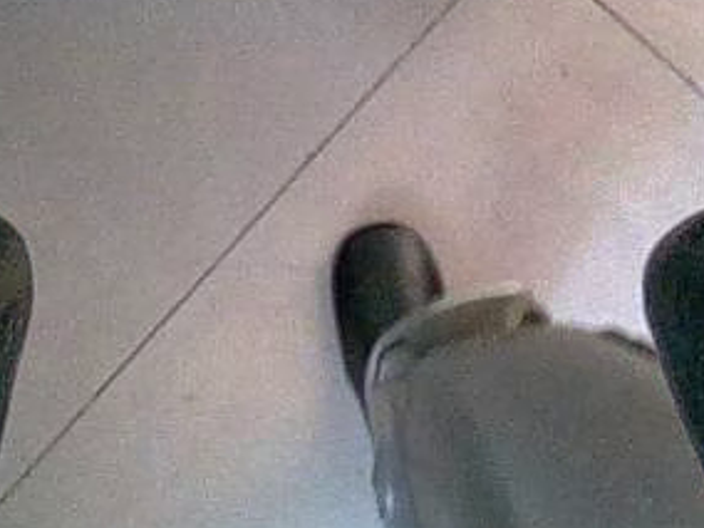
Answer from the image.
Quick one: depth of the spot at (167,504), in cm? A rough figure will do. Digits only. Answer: 64
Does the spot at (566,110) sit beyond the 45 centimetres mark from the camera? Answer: yep
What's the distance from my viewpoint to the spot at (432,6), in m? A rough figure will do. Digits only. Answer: 0.63
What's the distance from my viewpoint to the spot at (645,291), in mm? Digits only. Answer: 109
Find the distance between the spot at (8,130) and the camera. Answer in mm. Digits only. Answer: 628
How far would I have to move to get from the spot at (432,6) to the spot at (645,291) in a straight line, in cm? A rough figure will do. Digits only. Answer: 55
